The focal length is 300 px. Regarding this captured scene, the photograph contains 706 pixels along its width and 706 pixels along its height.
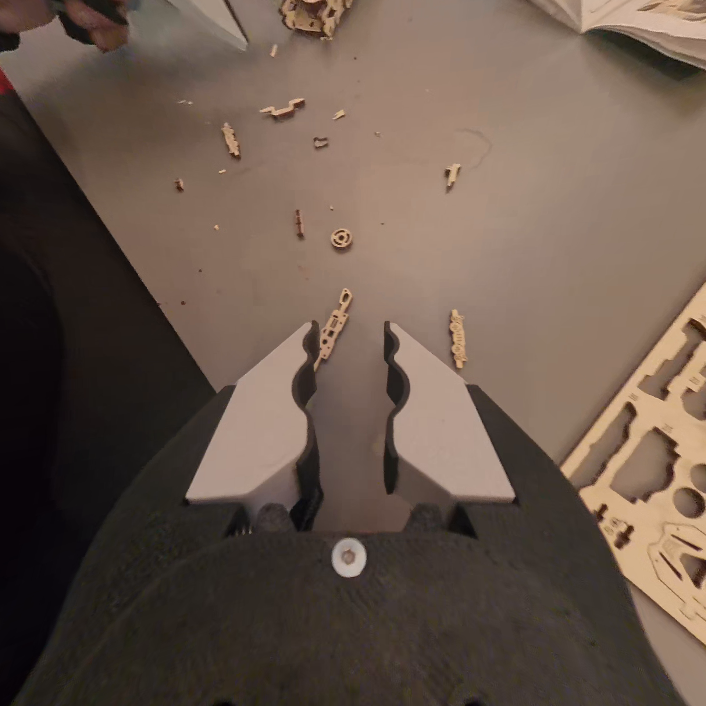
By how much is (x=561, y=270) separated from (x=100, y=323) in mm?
280

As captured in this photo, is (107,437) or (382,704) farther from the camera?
(107,437)

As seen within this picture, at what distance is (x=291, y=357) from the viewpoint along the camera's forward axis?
10.5 cm

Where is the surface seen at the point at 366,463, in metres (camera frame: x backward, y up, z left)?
(-0.152, -0.057, -0.007)

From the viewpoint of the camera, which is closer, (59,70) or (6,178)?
(6,178)

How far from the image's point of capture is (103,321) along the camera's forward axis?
0.19 metres

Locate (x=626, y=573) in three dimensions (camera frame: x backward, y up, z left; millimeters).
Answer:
(-124, -93, -115)

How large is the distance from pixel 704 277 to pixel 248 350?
24.7 cm

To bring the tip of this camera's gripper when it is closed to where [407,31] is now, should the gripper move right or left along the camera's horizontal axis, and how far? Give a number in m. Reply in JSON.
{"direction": "right", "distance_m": 0.040}

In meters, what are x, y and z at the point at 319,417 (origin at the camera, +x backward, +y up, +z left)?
(-0.160, -0.035, 0.018)

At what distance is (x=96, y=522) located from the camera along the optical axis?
16.4 centimetres

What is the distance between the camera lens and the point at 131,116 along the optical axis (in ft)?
0.77

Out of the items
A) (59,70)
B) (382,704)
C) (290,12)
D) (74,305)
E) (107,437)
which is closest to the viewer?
(382,704)

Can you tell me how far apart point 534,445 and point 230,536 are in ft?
0.24

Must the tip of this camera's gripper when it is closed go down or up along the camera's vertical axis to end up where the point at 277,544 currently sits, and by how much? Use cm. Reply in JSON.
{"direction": "down", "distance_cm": 4.8}

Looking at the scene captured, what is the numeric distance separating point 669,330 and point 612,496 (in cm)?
8.6

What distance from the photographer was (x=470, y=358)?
15.8cm

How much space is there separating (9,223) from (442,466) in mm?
337

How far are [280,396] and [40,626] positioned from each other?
21.2 cm

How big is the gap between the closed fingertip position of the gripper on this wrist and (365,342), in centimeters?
1.9

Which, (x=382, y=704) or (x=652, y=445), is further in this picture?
(x=652, y=445)

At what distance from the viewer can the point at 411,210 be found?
18.4 cm

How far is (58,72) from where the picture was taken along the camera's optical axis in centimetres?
25.7

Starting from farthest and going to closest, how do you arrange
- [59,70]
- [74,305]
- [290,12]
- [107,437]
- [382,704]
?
[59,70], [290,12], [74,305], [107,437], [382,704]

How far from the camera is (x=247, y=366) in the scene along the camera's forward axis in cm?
17.2

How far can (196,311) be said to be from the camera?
18.5 centimetres

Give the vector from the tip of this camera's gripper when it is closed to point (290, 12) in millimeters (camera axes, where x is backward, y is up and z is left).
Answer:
(-74, 245, 48)
